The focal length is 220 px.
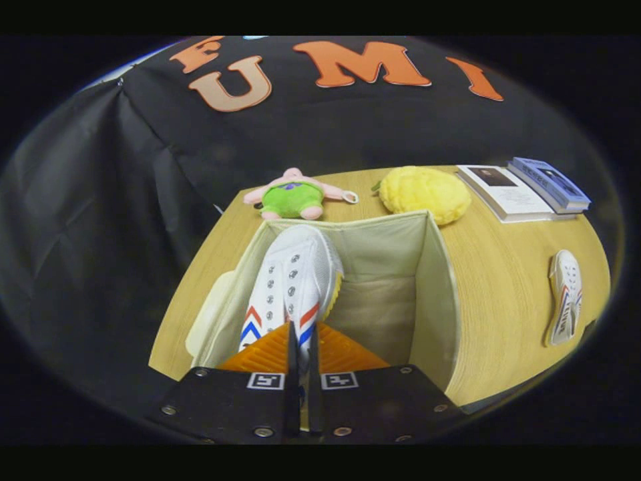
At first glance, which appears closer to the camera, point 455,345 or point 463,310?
point 455,345

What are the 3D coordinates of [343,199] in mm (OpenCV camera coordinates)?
(56, -112, 511)

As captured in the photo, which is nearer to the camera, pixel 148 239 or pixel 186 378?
pixel 186 378

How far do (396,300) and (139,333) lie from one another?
89.8cm

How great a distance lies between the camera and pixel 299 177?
0.481 m

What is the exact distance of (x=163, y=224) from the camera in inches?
30.25

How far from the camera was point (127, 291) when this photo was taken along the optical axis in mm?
565

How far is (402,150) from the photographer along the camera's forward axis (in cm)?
62.7

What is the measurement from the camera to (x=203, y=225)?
91.7 cm

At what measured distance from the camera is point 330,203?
1.699 feet

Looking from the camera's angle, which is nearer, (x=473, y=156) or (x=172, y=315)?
(x=172, y=315)

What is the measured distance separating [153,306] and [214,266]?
1.816 ft

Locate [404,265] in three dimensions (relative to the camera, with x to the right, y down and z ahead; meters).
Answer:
(0.111, 0.037, 0.273)

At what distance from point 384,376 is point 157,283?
963mm

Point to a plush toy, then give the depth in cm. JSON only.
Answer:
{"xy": [292, 195], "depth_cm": 43.6}

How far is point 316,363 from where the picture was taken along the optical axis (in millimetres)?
86

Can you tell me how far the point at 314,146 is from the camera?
67.0cm

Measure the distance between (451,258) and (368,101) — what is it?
0.549 meters
